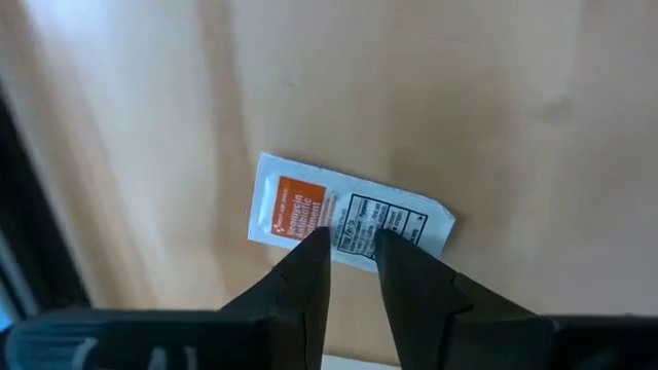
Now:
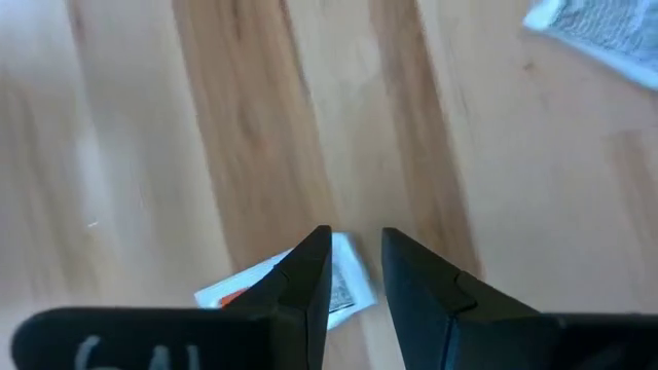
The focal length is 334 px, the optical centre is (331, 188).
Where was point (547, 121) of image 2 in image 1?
out of view
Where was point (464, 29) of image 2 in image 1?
out of view
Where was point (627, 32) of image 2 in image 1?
out of view
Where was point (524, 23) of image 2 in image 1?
out of view
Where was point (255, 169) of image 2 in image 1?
out of view
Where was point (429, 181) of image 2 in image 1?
out of view
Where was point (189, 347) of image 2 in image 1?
on the gripper
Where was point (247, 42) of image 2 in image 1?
out of view
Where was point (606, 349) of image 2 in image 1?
on the gripper
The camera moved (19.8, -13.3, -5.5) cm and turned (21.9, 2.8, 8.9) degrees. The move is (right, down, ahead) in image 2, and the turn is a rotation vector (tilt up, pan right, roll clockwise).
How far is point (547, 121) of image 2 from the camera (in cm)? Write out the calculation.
In image 1: out of view, so can't triangulate
Depth ≈ 10.9 cm
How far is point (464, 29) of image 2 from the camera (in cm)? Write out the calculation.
In image 1: out of view, so can't triangulate
Depth ≈ 11.2 cm
